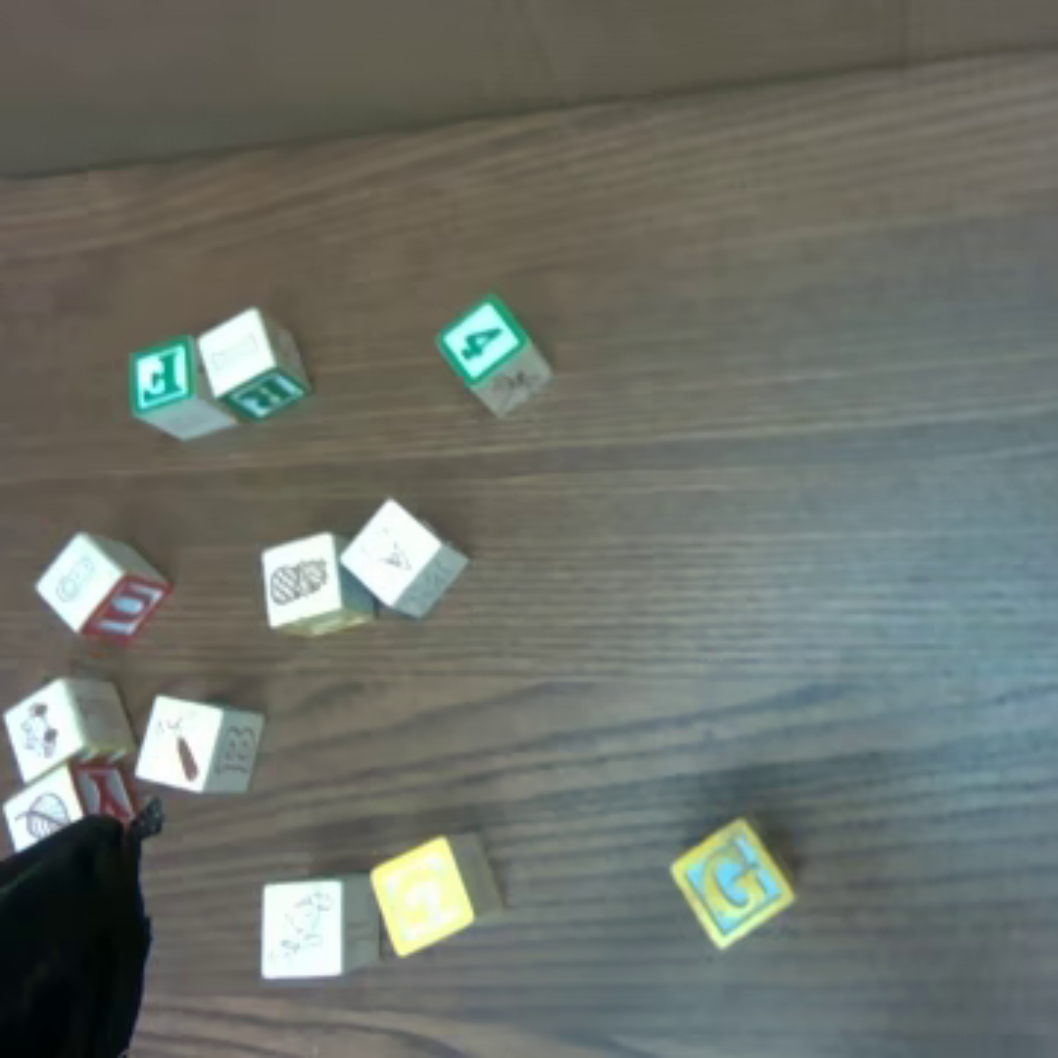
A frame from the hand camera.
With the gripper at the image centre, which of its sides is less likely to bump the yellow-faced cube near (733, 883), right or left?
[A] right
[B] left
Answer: B
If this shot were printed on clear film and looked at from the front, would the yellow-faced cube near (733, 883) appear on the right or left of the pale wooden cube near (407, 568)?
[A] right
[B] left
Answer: A
